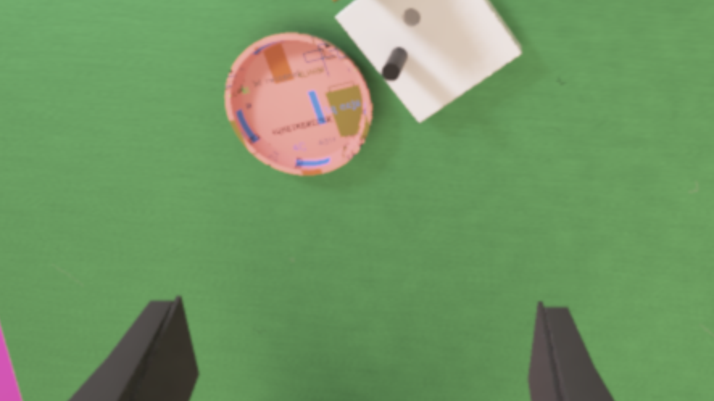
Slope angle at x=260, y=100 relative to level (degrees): 0
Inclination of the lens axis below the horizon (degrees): 60
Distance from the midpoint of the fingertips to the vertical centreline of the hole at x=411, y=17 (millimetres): 23
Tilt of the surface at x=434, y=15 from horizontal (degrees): 0
